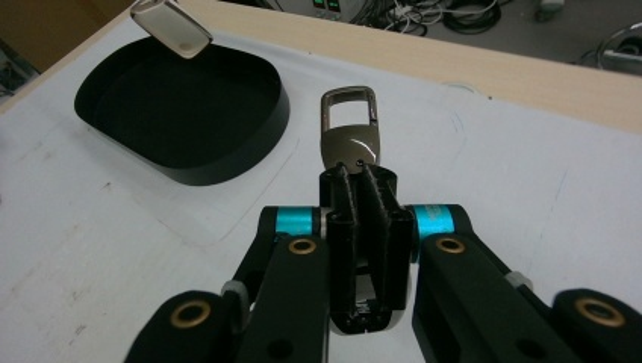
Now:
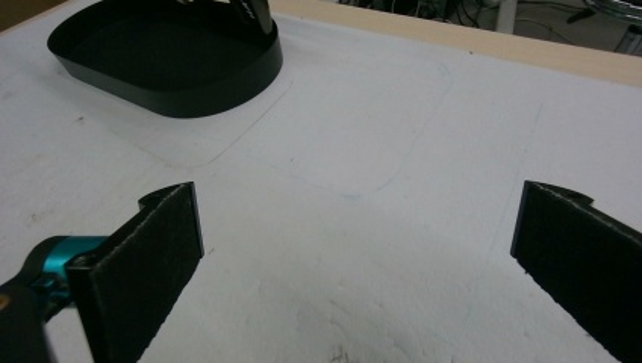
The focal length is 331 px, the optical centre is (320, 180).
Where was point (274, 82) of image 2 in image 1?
[281, 141]
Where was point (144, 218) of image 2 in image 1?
on the gripper
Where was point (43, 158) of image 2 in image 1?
[79, 229]
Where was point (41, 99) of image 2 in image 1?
[75, 160]
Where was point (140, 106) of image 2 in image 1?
[158, 171]
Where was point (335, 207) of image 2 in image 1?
hidden
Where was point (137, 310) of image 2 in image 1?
on the gripper
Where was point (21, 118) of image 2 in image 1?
[60, 183]
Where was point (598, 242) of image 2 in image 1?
on the gripper
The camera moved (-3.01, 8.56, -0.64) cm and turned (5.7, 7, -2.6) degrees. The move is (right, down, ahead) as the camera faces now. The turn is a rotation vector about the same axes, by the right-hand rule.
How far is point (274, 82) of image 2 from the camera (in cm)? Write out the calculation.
In image 1: (281, 141)
Lens distortion: small
Without the rotation = (281, 141) rotated by (-5.7, -7, 2.6) degrees = (241, 171)
Shift in y = 171 - 82 = 89 px
Pixels from centre = 171 - 180 = -9 px
Depth = (focal length * move down - pixels from centre * move ahead) / shift = (331 * 8.56 - (-9) * (-0.64)) / 89 = (2833.36 - 5.76) / 89 = 2827.6 / 89 = 31.8 cm
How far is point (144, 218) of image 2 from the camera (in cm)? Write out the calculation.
In image 1: it moves with the camera, so can't triangulate
Estimated depth ≈ 6.9 cm
